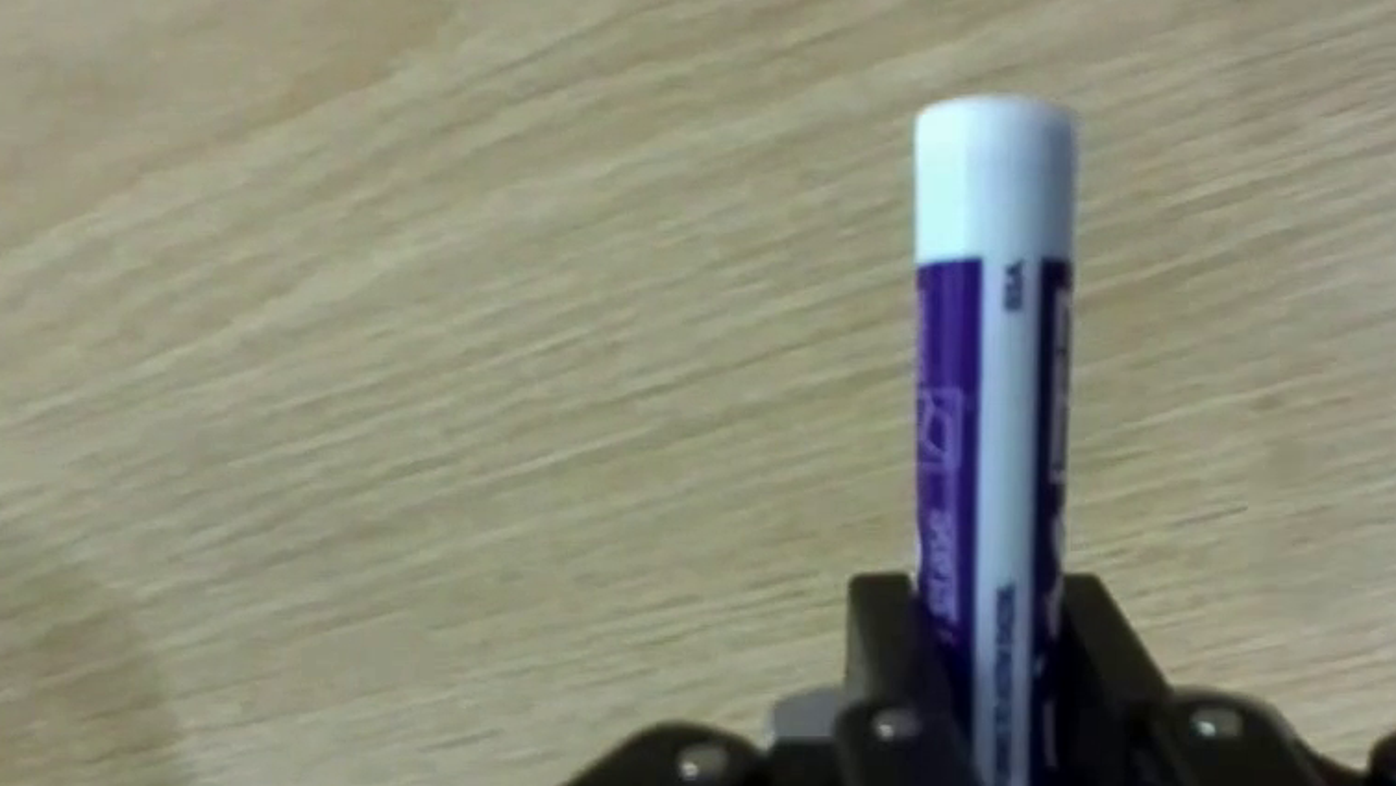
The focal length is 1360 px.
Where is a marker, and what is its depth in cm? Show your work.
Pixel: (990, 141)
Endpoints: (918, 486), (1064, 486)
Apparent size = 1064 − 918 = 146 px
Physical size ≈ 1.6 cm
Depth = focal length × physical size ÷ apparent size = 1360 × 1.6 ÷ 146 = 14.9 cm
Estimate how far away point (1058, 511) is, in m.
0.152
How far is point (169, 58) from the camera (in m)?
0.234
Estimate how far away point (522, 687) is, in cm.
24.2
